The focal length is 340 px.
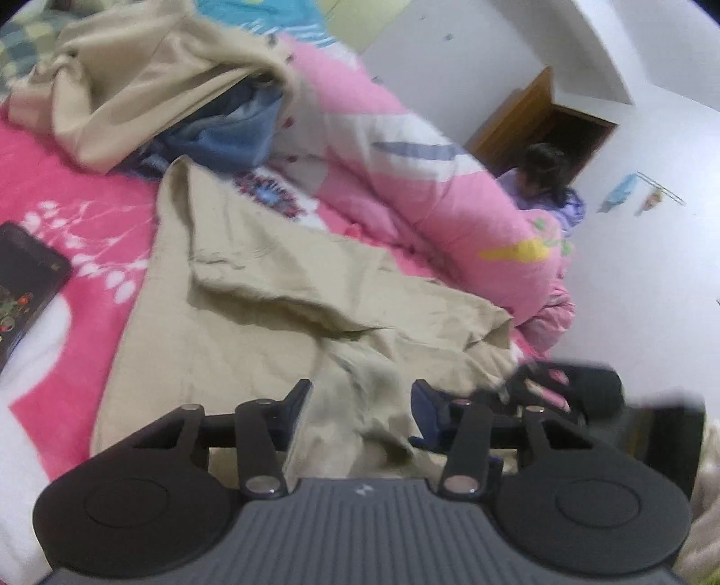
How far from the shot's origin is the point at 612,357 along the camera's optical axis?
1387 millimetres

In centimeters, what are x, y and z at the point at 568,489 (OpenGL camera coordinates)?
(4.2, -3.7, -5.2)

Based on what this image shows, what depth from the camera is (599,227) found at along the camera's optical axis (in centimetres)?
166.0

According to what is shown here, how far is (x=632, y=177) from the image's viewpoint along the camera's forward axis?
1.496m

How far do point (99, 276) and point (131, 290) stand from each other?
0.026 m

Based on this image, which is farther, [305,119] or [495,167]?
[495,167]

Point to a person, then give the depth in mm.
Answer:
[545,180], 1040 mm

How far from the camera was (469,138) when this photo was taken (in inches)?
94.23

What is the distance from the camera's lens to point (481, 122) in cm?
231.7

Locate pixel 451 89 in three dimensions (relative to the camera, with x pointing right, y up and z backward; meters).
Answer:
(0.691, 1.698, -2.116)

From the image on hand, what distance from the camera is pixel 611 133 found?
1690mm

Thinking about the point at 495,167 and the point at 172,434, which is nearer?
the point at 172,434

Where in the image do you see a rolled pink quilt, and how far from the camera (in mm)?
(431, 180), 586 mm

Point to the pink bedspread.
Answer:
[76, 198]

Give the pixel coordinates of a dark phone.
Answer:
[23, 278]

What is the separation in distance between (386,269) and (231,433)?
17.26 inches

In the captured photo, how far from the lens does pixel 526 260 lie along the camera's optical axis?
66.8cm

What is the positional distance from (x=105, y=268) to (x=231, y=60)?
26.7cm

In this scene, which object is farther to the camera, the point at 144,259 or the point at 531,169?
the point at 531,169

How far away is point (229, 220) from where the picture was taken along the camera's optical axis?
295 mm

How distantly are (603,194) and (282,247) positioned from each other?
88.89 inches
